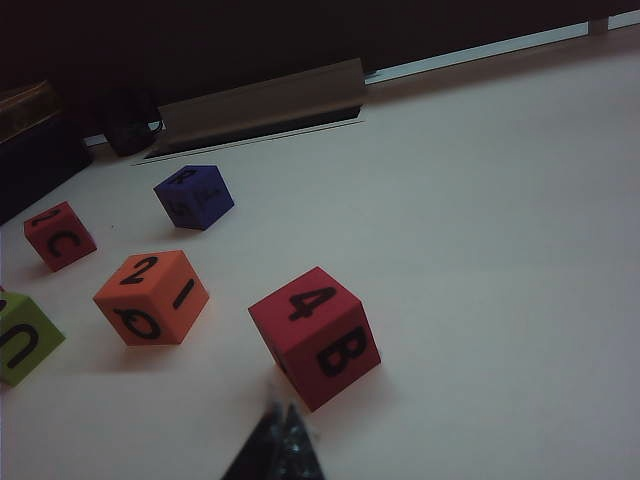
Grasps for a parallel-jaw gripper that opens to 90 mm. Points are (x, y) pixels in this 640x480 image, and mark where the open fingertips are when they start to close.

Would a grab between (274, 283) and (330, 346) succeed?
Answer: No

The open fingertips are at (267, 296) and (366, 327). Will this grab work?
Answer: No

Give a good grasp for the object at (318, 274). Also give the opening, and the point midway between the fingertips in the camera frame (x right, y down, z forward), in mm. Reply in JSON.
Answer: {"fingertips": [[265, 377], [366, 308]], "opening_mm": 73, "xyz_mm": [-5, 62, 273]}

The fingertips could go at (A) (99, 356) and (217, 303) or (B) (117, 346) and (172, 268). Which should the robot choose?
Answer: B

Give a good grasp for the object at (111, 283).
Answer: [[102, 329], [211, 279]]

